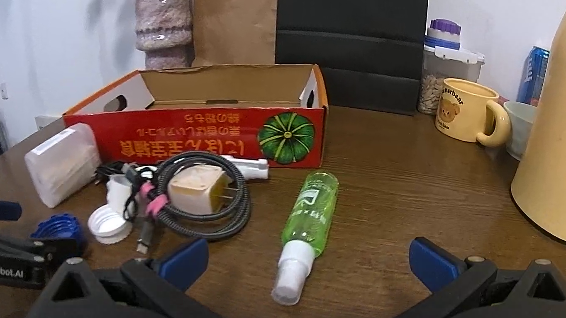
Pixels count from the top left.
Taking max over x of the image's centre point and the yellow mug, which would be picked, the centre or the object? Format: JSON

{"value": "the object"}

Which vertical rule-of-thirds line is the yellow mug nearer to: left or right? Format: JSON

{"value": "right"}

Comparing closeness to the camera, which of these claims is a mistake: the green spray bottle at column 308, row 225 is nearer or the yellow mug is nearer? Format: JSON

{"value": "the yellow mug is nearer"}

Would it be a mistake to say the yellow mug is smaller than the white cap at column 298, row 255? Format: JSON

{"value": "yes"}

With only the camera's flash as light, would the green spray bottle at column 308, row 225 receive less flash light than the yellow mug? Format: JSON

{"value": "no"}

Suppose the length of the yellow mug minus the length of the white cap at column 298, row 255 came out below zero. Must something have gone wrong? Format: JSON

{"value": "yes"}

